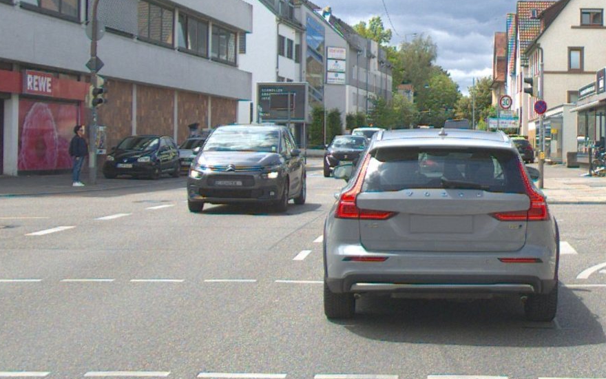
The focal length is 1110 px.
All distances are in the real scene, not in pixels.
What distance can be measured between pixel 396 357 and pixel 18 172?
105 ft

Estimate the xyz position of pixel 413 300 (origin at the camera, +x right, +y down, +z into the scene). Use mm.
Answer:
(795, 761, 8023)

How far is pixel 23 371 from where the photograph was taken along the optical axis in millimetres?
7316

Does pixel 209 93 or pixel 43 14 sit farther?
pixel 209 93

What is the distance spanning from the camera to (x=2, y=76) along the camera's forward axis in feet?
118

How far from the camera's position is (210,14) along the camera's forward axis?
182 ft

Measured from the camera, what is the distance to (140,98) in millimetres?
48268

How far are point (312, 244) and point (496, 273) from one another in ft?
24.1

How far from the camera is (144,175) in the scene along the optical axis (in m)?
38.6

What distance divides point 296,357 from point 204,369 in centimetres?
66

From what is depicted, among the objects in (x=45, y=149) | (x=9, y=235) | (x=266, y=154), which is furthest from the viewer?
(x=45, y=149)

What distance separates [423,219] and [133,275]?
493cm

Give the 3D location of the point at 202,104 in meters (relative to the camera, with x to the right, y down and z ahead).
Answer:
(-4.95, -4.05, 56.49)

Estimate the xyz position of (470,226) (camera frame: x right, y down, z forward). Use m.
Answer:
(1.19, 0.25, 7.87)

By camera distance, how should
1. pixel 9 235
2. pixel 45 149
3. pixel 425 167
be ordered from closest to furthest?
pixel 425 167, pixel 9 235, pixel 45 149

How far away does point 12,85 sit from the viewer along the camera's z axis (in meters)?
36.5

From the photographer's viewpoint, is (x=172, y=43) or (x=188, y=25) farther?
(x=188, y=25)

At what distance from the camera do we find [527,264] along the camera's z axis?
773cm

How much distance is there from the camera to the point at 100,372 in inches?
283

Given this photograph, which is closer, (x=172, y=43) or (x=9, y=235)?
(x=9, y=235)

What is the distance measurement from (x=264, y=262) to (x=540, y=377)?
6.31 m

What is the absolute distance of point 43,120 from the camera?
39437mm

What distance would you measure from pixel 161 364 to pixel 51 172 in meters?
33.7
